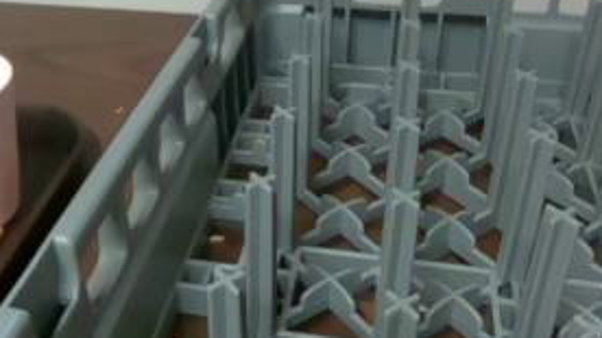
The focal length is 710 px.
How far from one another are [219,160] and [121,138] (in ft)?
0.42

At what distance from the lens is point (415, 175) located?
1.355 feet

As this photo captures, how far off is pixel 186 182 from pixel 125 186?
70mm

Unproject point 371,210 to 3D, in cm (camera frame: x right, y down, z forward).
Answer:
(3.6, 2.1, 37.7)

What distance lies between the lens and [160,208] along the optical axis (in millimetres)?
303

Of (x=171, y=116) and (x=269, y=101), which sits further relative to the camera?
(x=269, y=101)

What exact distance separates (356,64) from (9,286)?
0.28 meters

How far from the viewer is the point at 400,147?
0.36 metres

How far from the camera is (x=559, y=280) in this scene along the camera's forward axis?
26.2cm

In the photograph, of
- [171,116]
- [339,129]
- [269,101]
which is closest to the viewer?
[171,116]

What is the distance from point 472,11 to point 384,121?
0.320 ft

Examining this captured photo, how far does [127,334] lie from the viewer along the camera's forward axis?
0.27 metres

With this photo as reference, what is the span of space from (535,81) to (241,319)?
0.19m

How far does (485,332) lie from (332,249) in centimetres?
7.8

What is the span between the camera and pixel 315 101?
0.43m

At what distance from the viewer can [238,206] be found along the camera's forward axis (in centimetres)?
37.6

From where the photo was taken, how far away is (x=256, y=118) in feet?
1.53

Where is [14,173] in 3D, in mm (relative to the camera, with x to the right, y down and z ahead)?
(-155, 2, 368)

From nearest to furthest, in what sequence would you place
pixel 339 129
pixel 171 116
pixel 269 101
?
pixel 171 116
pixel 339 129
pixel 269 101

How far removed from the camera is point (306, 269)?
1.100 ft

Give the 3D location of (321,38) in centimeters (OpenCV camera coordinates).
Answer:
(1.3, -8.9, 47.8)
